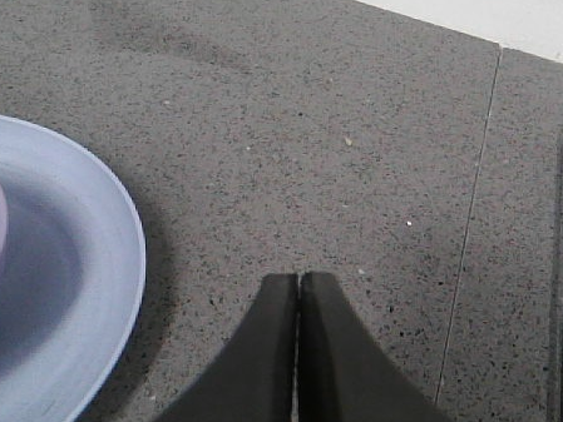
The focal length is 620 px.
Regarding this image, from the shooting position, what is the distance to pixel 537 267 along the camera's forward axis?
367 mm

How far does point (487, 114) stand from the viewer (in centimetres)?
45.8

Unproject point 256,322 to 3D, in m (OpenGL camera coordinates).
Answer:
(-0.004, -0.017, -0.097)

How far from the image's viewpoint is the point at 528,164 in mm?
427

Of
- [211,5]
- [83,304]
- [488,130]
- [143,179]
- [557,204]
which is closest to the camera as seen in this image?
[83,304]

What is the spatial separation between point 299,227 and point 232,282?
5.5 centimetres

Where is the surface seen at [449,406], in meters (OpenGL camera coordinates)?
(0.080, -0.093, -0.303)

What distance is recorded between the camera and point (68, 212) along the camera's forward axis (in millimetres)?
337

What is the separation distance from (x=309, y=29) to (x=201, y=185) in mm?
200

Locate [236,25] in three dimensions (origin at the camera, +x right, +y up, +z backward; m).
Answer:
(-0.036, 0.151, -0.496)

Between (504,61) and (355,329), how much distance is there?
47.2 cm

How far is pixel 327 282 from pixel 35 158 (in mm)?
282

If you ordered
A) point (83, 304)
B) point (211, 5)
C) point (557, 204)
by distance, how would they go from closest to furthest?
point (83, 304)
point (557, 204)
point (211, 5)

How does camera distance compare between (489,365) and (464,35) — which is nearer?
(489,365)

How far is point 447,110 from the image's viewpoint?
0.456 m

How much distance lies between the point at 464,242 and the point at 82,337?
0.720ft

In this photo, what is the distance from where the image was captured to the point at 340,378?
81mm

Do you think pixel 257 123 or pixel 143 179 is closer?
pixel 143 179

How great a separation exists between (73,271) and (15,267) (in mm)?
28

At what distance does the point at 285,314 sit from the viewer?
9.9cm

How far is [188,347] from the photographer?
307mm

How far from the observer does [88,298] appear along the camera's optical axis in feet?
1.005

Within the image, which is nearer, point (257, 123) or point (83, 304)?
point (83, 304)
